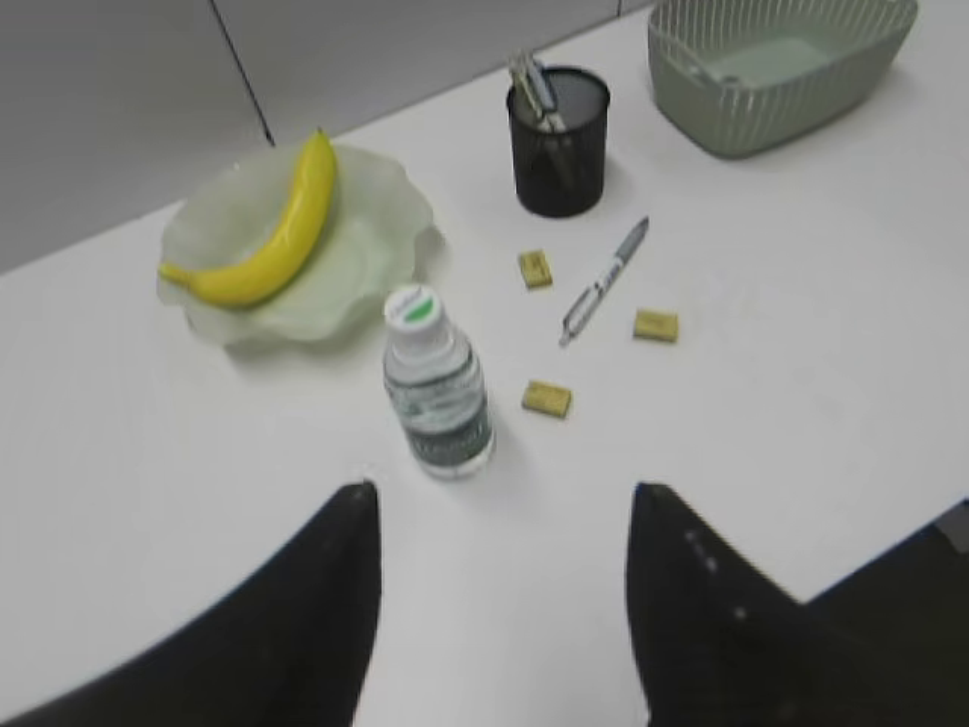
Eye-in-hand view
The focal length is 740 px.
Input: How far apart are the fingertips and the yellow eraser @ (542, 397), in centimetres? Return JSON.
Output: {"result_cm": 41.1}
